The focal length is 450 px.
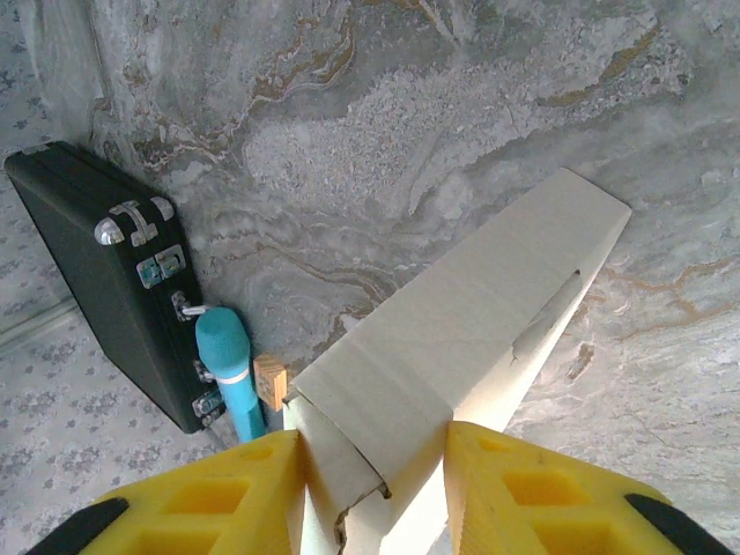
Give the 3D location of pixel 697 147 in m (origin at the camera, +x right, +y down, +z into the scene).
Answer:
(0.097, -0.039, 0.133)

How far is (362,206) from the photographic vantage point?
23.9cm

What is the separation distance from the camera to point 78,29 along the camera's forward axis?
1.119ft

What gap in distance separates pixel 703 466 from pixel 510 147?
0.155 meters

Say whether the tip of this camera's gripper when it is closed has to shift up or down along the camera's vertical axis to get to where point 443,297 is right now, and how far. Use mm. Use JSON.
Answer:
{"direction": "up", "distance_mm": 31}

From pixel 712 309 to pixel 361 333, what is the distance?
13.2 centimetres

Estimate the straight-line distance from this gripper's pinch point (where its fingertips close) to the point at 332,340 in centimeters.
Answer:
24.1

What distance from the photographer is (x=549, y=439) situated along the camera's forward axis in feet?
0.780

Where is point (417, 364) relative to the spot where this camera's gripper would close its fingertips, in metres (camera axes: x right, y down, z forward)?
(0.009, -0.017, 0.001)

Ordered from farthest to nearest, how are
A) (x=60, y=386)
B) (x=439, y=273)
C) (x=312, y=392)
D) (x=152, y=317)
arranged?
(x=60, y=386) → (x=152, y=317) → (x=439, y=273) → (x=312, y=392)

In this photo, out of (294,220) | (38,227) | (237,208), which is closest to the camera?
(294,220)

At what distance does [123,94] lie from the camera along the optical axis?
0.347m

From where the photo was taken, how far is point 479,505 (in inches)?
2.60

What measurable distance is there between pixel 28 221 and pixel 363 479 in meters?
0.714

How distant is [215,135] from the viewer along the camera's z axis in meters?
0.294

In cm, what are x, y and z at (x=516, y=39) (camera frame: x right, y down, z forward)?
(4.9, -8.0, 15.0)

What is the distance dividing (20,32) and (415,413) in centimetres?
54.5

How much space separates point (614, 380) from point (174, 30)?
303mm

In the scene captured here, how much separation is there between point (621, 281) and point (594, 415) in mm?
76

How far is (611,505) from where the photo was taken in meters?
0.061

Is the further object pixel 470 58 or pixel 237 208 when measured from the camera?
pixel 237 208

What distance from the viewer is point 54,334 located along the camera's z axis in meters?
0.759

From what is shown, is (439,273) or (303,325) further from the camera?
(303,325)

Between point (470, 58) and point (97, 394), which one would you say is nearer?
point (470, 58)

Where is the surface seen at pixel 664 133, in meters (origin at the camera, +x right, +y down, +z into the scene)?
(0.090, -0.044, 0.137)

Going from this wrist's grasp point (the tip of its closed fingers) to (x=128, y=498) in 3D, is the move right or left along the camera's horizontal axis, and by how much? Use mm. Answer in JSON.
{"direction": "left", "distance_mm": 36}

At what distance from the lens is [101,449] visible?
0.695m
